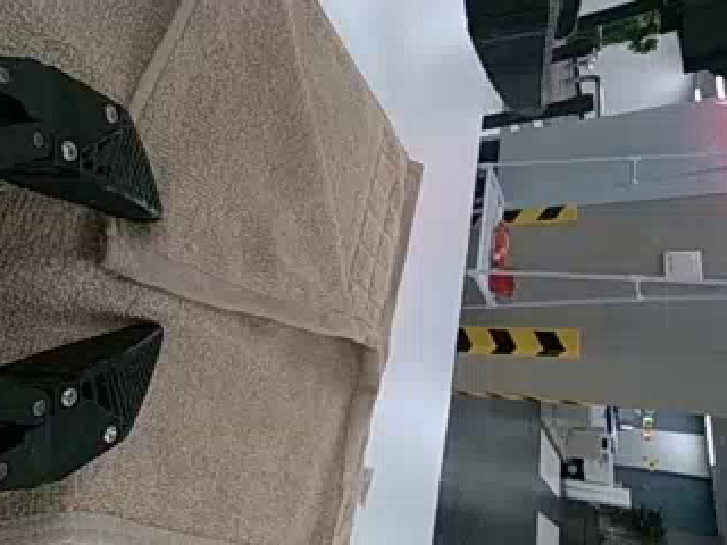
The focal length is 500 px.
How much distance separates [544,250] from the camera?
2.272 metres

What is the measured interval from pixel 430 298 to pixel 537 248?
76.20 inches

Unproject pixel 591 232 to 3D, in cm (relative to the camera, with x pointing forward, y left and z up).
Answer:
(222.0, -99.5, 17.5)

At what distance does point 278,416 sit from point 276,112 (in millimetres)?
162

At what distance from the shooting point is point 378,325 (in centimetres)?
37.2

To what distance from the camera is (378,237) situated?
383mm

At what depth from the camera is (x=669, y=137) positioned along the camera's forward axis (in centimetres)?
212.2

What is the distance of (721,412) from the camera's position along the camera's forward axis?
7.581 ft

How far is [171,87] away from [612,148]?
2386 millimetres

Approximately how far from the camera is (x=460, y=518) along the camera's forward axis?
128.63 inches

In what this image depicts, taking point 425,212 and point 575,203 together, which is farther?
point 575,203

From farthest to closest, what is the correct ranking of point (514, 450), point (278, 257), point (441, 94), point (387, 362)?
point (514, 450) > point (441, 94) > point (387, 362) > point (278, 257)

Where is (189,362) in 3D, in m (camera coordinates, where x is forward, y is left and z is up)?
(0.210, 0.076, -0.039)

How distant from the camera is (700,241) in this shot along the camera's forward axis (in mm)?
2002

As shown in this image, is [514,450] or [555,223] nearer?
[555,223]

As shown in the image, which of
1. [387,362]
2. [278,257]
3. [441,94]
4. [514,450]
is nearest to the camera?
[278,257]

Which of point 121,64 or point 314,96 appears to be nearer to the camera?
point 121,64

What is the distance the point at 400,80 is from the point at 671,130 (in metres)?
2.118

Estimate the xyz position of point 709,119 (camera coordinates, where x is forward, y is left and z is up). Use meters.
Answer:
(2.067, -1.395, 0.620)

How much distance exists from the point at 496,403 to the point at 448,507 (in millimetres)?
1370

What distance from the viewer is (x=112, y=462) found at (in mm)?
177

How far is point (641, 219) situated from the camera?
2155 millimetres

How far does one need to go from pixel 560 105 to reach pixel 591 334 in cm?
92.8
